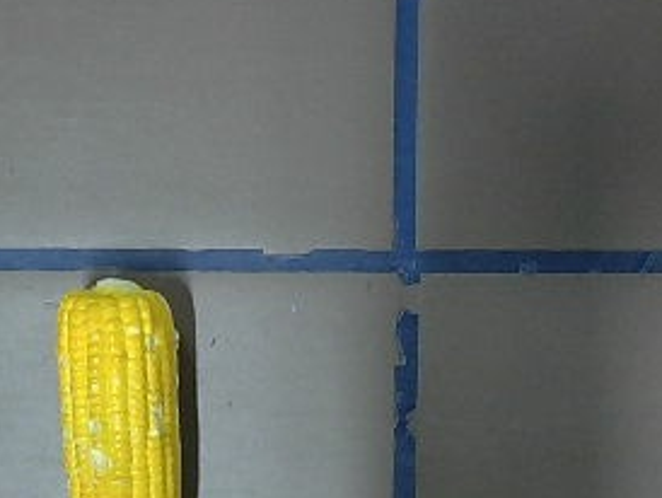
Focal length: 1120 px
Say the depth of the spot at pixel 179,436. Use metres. approximately 0.494 m
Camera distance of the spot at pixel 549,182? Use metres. approximately 0.491 m
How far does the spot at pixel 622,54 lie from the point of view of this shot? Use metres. approximately 0.488 m
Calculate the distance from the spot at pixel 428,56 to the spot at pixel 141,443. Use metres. approximately 0.203 m
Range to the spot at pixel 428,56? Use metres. approximately 0.486 m
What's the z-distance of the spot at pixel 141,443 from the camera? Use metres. approximately 0.447 m
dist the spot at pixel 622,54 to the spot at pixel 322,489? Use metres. approximately 0.228 m
